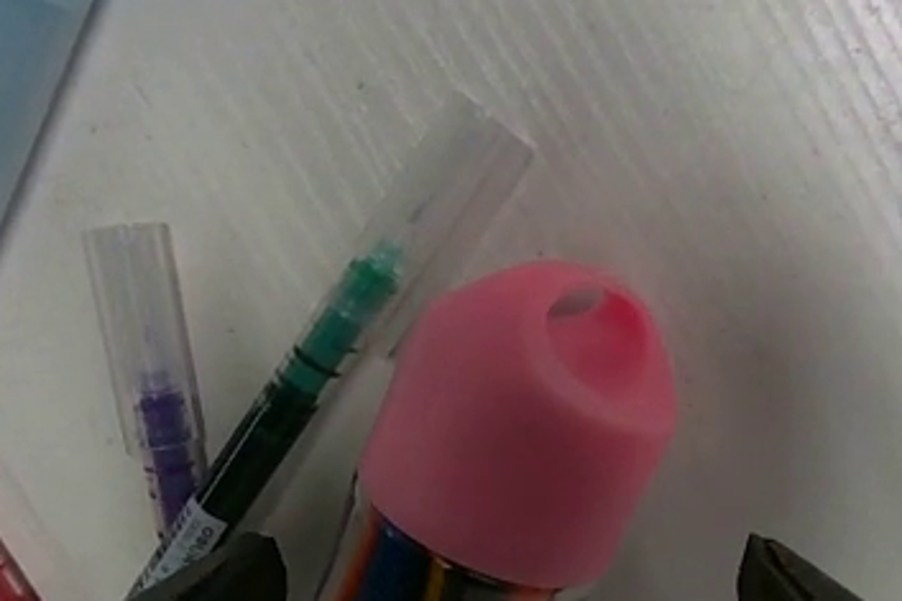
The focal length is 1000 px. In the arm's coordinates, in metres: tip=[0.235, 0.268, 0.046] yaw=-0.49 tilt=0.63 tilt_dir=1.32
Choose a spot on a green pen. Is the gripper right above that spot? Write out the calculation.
Green pen: at (468, 164)
Spot straight below the gripper: (510, 561)
Gap right in the image: about -0.013 m
Gap up in the image: about 0.056 m
Image right, in the arm's axes = (cos(yaw), sin(yaw)) = (cos(-0.49), sin(-0.49)) = (0.882, -0.471)
Image up, in the arm's axes = (-sin(yaw), cos(yaw)) = (0.471, 0.882)
Move = gap right * image right + gap up * image up = -0.013 * (0.882, -0.471) + 0.056 * (0.471, 0.882) = (0.015, 0.056) m
New position = tip + move = (0.235, 0.268) + (0.015, 0.056) = (0.250, 0.324) m
Length of the move = sqrt(0.015^2 + 0.056^2) = 0.058 m
Lined up (within 0.02 m)? 0.058 >= 0.02, so no
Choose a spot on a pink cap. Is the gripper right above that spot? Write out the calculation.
Pink cap: at (527, 420)
Spot straight below the gripper: (510, 561)
Gap right in the image: about 0.003 m
Gap up in the image: about 0.023 m
Image right, in the arm's axes = (cos(yaw), sin(yaw)) = (cos(-0.49), sin(-0.49)) = (0.882, -0.471)
Image up, in the arm's axes = (-sin(yaw), cos(yaw)) = (0.471, 0.882)
Move = gap right * image right + gap up * image up = 0.003 * (0.882, -0.471) + 0.023 * (0.471, 0.882) = (0.013, 0.019) m
New position = tip + move = (0.235, 0.268) + (0.013, 0.019) = (0.248, 0.287) m
Length of the move = sqrt(0.013^2 + 0.019^2) = 0.023 m
Lined up (within 0.02 m)? 0.023 >= 0.02, so no
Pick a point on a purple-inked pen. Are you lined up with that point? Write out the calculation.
Purple-inked pen: at (129, 262)
Spot straight below the gripper: (510, 561)
Gap right in the image: about -0.074 m
Gap up in the image: about 0.040 m
Image right, in the arm's axes = (cos(yaw), sin(yaw)) = (cos(-0.49), sin(-0.49)) = (0.882, -0.471)
Image up, in the arm's axes = (-sin(yaw), cos(yaw)) = (0.471, 0.882)
Move = gap right * image right + gap up * image up = -0.074 * (0.882, -0.471) + 0.040 * (0.471, 0.882) = (-0.046, 0.070) m
New position = tip + move = (0.235, 0.268) + (-0.046, 0.070) = (0.189, 0.338) m
Length of the move = sqrt((-0.046)^2 + 0.070^2) = 0.084 m
Lined up (within 0.02 m)? 0.084 >= 0.02, so no
